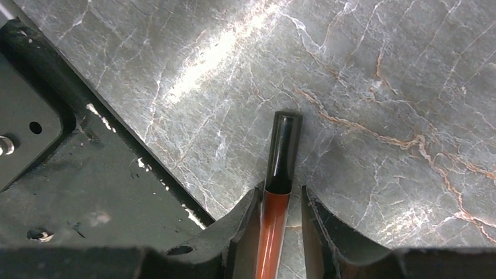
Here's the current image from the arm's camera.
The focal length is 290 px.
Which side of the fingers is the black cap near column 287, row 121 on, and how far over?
right by 4 millimetres

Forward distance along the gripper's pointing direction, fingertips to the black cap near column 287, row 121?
15 millimetres

